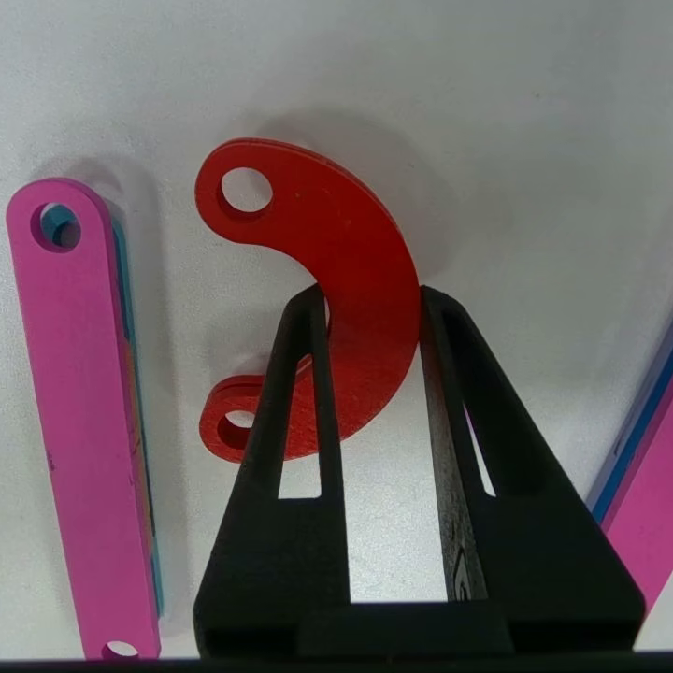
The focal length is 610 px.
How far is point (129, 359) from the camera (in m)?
0.13
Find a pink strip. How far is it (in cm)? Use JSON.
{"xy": [79, 411], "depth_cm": 13.1}
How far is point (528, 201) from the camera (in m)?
0.12
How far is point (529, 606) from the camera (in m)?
0.07
